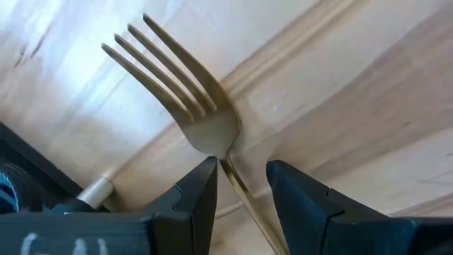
Give the lateral move that would center the gripper on the gold fork at (186, 99). [inches]
Left: 1.2 in.
Tool tip moves 1 in along its heading. Still short of the gold fork at (186, 99) afterwards?
No.
Which way in the onboard image, up or down, gets the tool pointing at the gold fork at (186, 99)?
Up.
